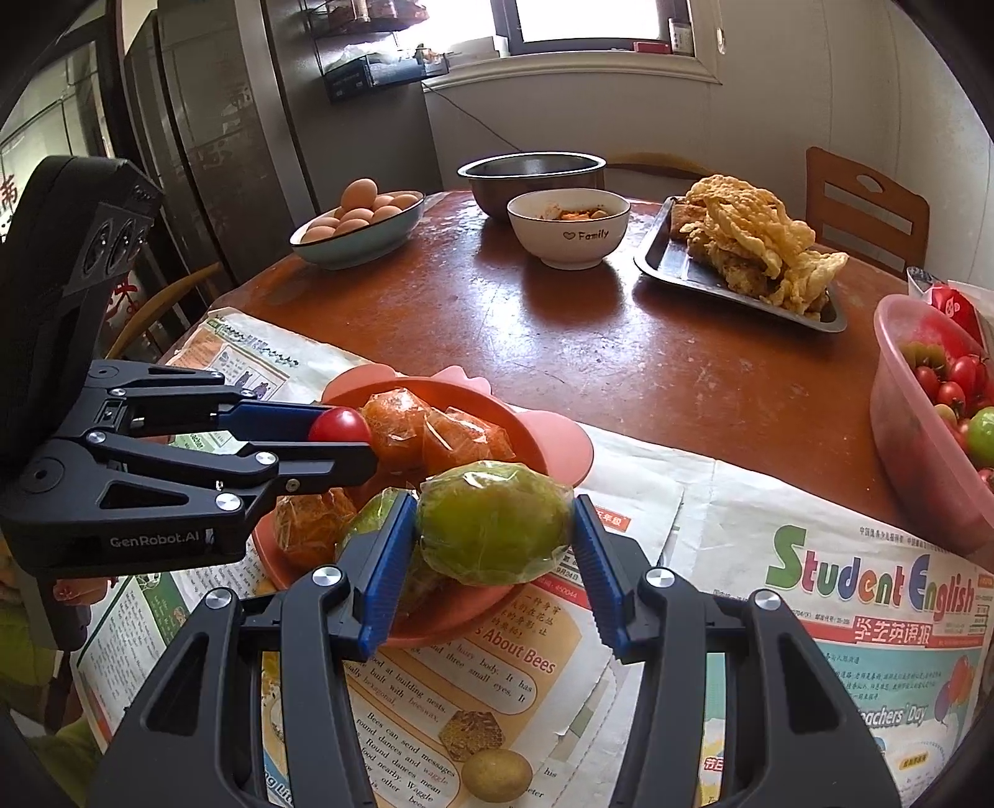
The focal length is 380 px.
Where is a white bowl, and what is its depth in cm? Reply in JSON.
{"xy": [564, 245], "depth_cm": 29.7}
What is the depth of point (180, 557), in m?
0.065
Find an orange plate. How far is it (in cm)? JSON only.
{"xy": [457, 607], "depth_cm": 12.9}
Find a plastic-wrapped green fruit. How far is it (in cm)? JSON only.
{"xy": [495, 523], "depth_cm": 10.2}
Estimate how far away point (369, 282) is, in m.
0.379
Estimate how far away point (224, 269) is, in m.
0.948
